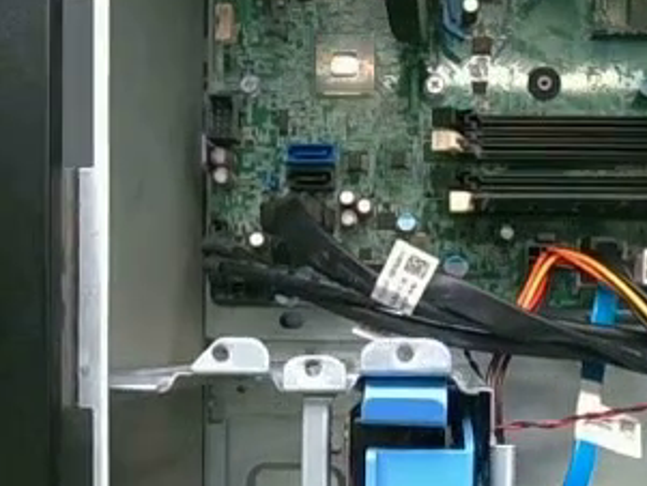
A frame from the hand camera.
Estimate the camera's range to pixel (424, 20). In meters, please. 0.274 metres
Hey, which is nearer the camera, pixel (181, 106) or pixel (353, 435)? pixel (353, 435)
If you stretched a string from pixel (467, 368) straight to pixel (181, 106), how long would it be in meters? 0.150 metres
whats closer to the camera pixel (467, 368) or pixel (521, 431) pixel (467, 368)
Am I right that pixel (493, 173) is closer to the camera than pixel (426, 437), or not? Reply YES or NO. NO
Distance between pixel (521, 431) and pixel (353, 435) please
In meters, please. 0.160 metres
